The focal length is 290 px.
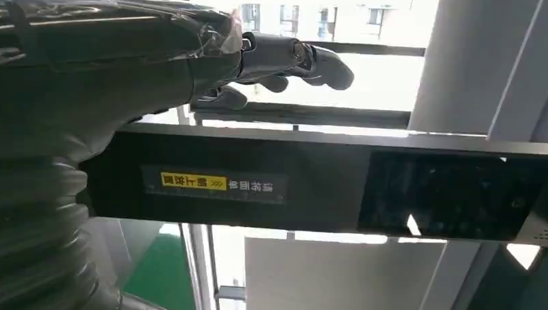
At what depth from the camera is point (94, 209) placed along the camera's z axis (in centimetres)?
42.4

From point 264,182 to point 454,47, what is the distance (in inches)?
65.87

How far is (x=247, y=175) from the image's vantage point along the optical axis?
381mm

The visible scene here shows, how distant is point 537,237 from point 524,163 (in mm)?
115

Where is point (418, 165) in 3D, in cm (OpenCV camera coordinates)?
(17.6, 1.3, 34.8)

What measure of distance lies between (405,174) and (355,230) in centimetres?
10.4

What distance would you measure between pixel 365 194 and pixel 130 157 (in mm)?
313

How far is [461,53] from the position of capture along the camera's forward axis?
5.098ft

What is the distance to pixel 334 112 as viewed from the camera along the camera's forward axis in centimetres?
214.7

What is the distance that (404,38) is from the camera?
6.280 feet

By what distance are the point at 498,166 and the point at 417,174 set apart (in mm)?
94

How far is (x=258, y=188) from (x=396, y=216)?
18.7cm

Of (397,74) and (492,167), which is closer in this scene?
(492,167)

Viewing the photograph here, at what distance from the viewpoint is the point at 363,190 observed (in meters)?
0.372

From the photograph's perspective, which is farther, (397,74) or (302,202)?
(397,74)

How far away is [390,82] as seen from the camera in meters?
2.012

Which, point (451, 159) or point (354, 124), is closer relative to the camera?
point (451, 159)

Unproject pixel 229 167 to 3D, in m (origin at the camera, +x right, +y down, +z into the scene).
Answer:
(-0.057, 0.016, 0.379)

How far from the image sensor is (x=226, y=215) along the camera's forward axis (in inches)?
16.13

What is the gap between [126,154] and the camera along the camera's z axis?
388 mm

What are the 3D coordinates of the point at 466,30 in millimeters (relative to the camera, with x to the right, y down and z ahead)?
(1038, -672, 1517)
